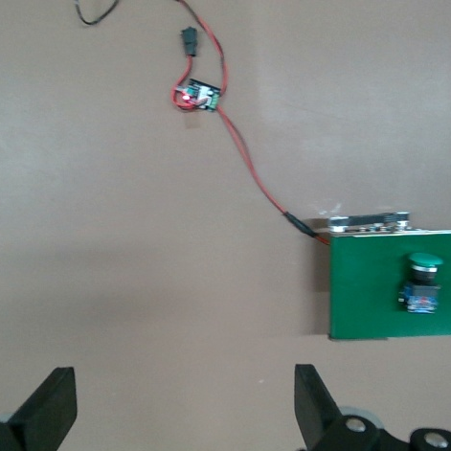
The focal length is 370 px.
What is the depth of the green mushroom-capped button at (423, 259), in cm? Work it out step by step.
Physical size: about 4.5 cm
Edges: (409, 257), (443, 263)
Apparent size = sqrt((443 - 409)^2 + (263 - 257)^2) = 35 px
Depth = focal length * physical size / apparent size = 370 * 4.5 / 35 = 47.6 cm
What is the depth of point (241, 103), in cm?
55.4
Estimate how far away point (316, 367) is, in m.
0.611
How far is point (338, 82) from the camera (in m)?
0.545
